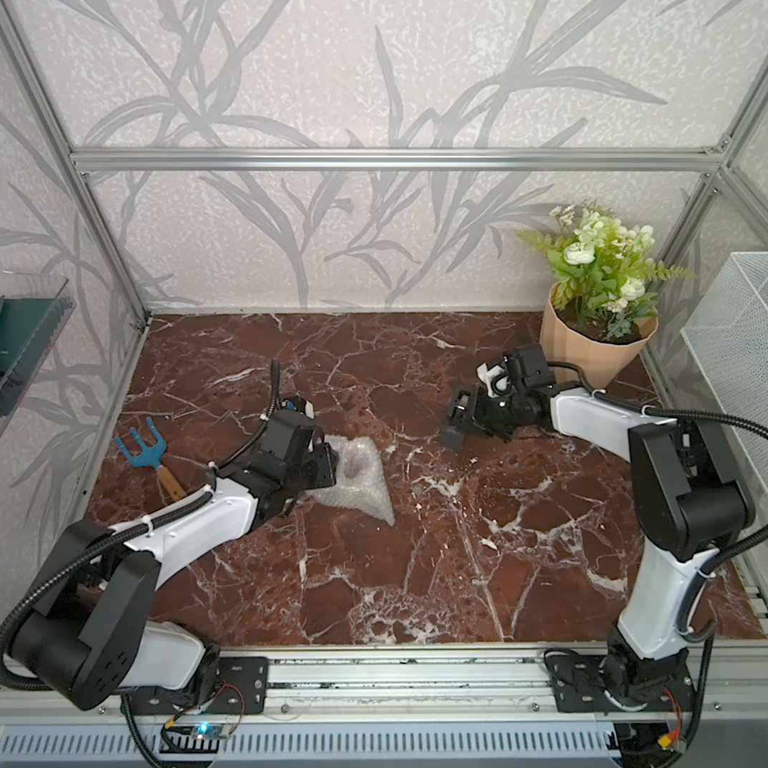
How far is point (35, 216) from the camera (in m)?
0.898
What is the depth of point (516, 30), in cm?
82.1
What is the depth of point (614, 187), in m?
1.036
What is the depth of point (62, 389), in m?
0.972
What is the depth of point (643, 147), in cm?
96.4
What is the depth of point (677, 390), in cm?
114.0
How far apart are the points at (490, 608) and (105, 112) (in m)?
1.045
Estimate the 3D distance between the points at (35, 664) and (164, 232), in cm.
85.3
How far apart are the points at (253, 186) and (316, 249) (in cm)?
19.1
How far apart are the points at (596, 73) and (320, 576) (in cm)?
94.6
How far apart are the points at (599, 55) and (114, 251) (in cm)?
97.8
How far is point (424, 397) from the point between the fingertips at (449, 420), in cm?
11.0
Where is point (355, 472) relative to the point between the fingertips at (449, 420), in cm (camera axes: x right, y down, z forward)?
-17.5, 7.9, -8.4
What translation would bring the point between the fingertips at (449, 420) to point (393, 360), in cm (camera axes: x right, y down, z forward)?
-9.7, -11.3, 16.0
